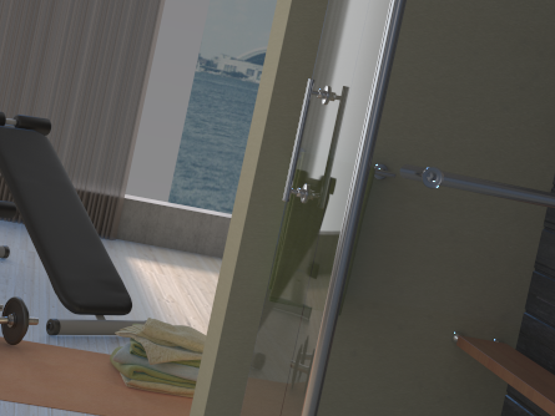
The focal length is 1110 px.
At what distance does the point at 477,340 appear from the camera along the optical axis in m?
2.40

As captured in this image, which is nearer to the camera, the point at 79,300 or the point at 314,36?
the point at 314,36

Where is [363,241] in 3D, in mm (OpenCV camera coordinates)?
(177, 67, 2314)

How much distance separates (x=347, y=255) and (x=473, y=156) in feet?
1.11

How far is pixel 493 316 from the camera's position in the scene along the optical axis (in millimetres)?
2401

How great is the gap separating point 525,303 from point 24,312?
2.14 meters

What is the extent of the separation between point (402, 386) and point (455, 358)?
13 centimetres

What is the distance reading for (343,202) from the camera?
7.68 ft

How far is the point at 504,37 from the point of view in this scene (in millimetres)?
2313

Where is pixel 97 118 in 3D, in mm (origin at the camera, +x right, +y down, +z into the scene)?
(-1092, -541, 6655)

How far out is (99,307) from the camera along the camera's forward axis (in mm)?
4464

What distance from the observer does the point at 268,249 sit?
316 centimetres

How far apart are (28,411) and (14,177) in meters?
1.63

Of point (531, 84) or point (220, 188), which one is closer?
point (531, 84)

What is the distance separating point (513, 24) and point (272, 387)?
1.00 meters

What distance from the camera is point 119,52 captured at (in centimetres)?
665

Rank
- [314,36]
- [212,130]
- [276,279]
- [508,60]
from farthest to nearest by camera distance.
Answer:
[212,130], [314,36], [276,279], [508,60]

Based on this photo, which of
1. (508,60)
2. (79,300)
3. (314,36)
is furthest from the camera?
(79,300)

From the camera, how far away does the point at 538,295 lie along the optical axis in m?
2.41

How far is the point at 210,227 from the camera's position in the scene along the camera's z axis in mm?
6963

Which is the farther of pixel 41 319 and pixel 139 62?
pixel 139 62

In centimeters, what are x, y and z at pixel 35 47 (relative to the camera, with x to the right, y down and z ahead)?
(-145, -96, 650)

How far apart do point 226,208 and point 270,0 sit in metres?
7.20
